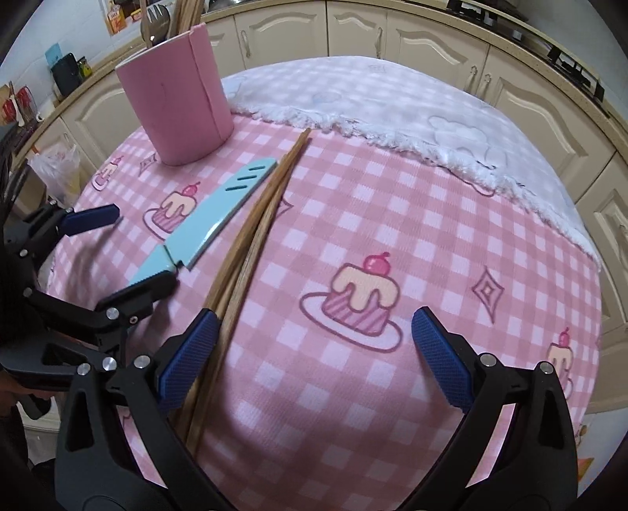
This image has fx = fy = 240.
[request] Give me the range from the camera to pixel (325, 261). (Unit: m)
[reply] 0.132 meters
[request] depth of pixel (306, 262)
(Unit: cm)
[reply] 13.2 centimeters
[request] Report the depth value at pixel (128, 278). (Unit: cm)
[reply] 13.2 centimeters
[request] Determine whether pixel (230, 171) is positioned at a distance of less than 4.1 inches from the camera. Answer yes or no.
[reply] no
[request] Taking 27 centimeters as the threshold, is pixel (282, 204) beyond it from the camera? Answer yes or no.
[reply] no
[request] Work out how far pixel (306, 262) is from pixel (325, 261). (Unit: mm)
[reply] 11 millimeters
